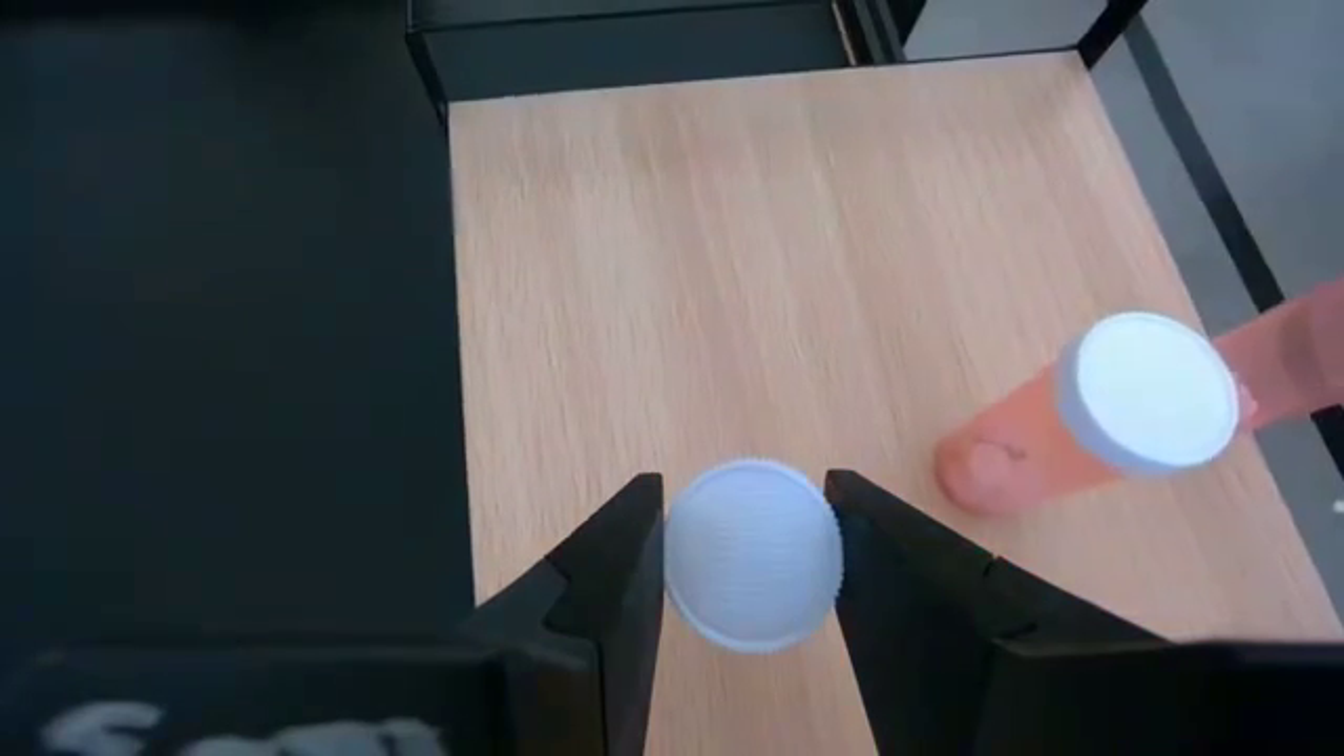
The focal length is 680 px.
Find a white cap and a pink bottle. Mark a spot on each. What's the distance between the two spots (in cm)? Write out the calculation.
White cap: at (752, 568), depth ≈ 9.5 cm
Pink bottle: at (1122, 412), depth ≈ 10.1 cm
Offset in the image plane ≈ 6.0 cm
Depth offset = 10.1 - 9.5 = 0.6 cm
Straight-line distance = sqrt(offset in the image plane^2 + depth offset^2) = sqrt(6.0^2 + 0.6^2) = 6.0 cm
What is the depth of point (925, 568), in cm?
7.1
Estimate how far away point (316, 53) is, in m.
0.358
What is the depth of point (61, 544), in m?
0.277
